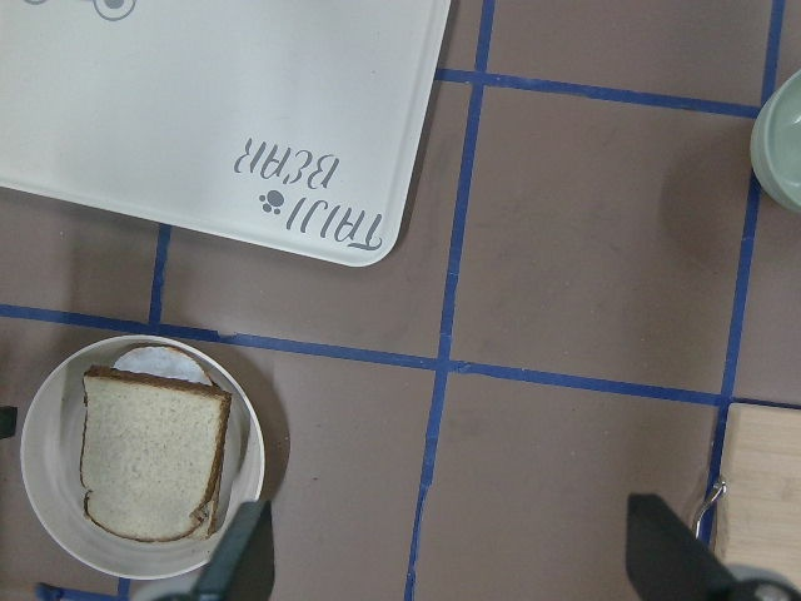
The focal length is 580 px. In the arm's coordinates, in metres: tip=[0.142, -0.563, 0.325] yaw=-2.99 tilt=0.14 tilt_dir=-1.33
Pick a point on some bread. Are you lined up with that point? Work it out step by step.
Bread: pixel (154, 428)
Going straight down, the gripper lands at: (425, 382)
Gap right in the image ~ -0.209 m
Gap up in the image ~ -0.027 m
Image right, in the arm's axes = (cos(yaw), sin(yaw)) = (cos(-2.99), sin(-2.99)) = (-0.989, -0.151)
Image up, in the arm's axes = (-sin(yaw), cos(yaw)) = (0.151, -0.989)
Move = gap right * image right + gap up * image up = -0.209 * (-0.989, -0.151) + (-0.027) * (0.151, -0.989) = (0.203, 0.058) m
Goal = tip + move = (0.142, -0.563) + (0.203, 0.058) = (0.345, -0.505) m
Length of the move = sqrt(0.203**2 + 0.058**2) = 0.211 m
Lined up (within 0.02 m)? 0.211 >= 0.02, so no
